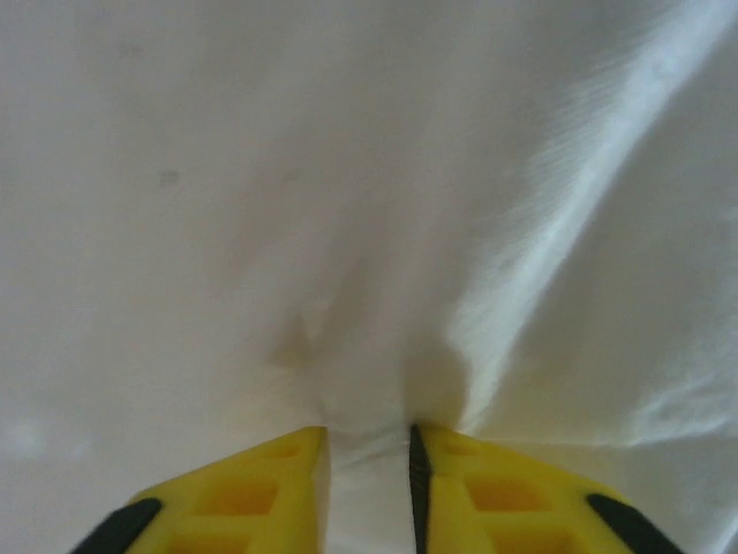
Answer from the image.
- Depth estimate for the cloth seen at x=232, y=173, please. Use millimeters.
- 77 millimeters
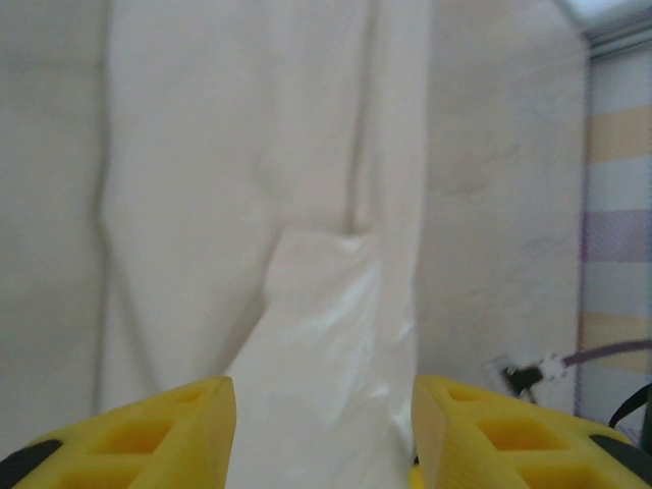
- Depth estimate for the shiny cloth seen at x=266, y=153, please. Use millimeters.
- 253 millimeters
